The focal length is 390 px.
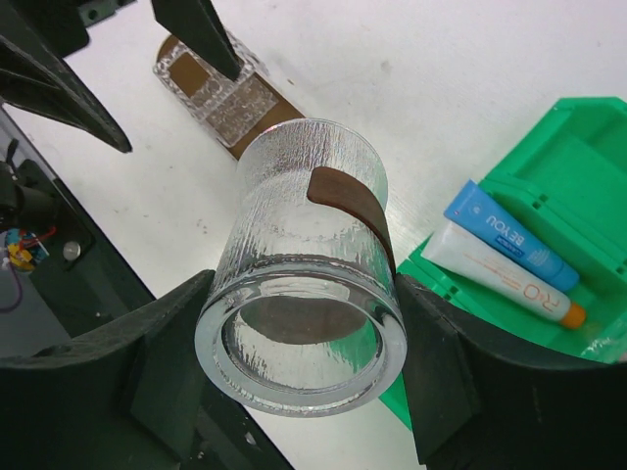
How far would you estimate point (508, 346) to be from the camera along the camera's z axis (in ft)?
0.257

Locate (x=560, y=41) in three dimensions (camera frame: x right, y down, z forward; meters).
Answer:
(0.296, -0.228, 0.452)

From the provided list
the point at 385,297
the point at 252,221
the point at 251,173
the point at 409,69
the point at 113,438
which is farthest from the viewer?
the point at 409,69

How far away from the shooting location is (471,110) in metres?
0.466

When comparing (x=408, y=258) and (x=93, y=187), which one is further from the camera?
(x=93, y=187)

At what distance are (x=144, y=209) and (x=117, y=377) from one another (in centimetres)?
53.8

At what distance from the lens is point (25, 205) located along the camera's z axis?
0.531 meters

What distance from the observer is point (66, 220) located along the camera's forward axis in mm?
581

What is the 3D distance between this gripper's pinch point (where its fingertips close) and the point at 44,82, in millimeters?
159

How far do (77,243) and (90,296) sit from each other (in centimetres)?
8.2

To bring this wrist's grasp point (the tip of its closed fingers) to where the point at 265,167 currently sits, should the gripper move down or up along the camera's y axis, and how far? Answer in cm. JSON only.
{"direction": "up", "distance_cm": 4.7}

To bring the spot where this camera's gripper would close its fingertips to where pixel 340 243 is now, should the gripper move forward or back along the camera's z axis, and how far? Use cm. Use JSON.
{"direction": "back", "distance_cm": 3.5}

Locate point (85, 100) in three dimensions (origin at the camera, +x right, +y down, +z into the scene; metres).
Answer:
(-0.105, -0.062, 0.178)

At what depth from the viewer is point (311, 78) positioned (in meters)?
0.525

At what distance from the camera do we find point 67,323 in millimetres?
565

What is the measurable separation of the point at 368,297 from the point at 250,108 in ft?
1.503

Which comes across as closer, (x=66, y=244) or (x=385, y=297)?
(x=385, y=297)

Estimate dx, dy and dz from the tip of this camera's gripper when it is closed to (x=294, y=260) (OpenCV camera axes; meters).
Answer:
(-0.002, -0.011, -0.046)

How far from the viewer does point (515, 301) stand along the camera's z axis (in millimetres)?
393

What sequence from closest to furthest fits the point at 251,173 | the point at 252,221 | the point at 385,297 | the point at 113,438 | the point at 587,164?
the point at 113,438
the point at 385,297
the point at 252,221
the point at 251,173
the point at 587,164

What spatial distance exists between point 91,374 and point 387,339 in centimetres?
7.6

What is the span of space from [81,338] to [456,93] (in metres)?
0.494

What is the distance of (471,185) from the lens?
39.9cm

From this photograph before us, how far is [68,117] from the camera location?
19.5 centimetres

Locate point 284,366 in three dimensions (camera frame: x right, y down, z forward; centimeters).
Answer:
(-0.9, 4.3, 12.4)

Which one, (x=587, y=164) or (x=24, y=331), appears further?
(x=24, y=331)

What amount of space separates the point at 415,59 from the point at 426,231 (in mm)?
224
